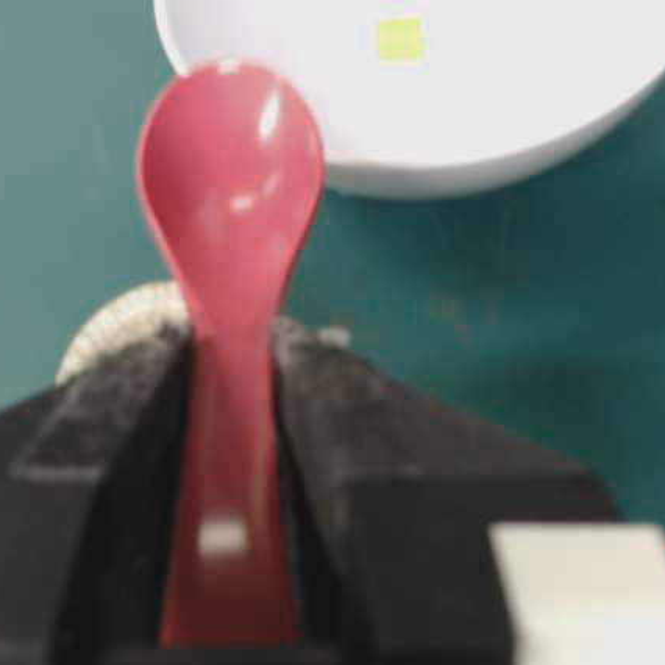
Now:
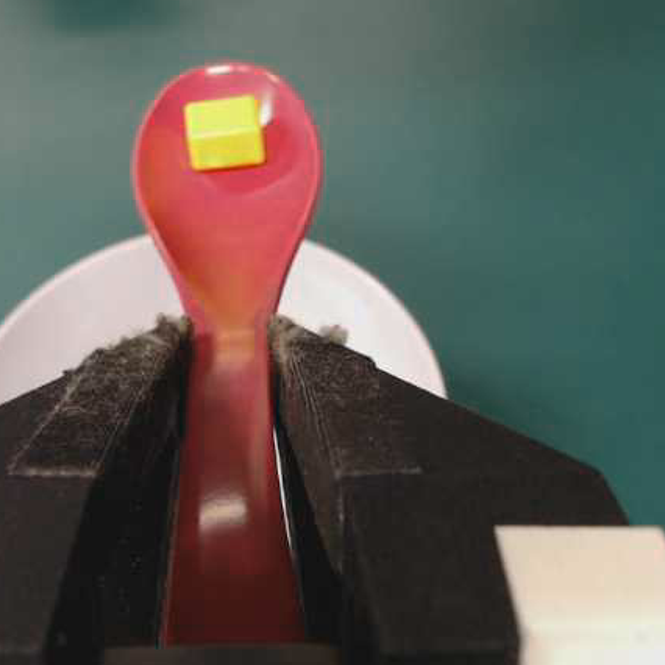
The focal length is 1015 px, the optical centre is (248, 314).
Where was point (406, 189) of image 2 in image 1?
out of view
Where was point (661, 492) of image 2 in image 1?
out of view
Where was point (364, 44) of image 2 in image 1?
out of view
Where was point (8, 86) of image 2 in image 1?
out of view
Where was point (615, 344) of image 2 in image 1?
out of view
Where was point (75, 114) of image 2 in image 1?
out of view
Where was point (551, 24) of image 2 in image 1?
out of view
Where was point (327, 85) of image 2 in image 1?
out of view
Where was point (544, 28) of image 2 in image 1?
out of view
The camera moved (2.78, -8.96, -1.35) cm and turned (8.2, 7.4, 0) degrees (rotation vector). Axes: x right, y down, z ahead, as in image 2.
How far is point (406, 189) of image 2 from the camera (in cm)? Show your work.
In image 1: out of view, so can't triangulate
Depth by eye ≈ 45.0 cm
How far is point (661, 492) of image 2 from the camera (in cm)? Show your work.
In image 1: out of view, so can't triangulate
Depth by eye ≈ 35.5 cm
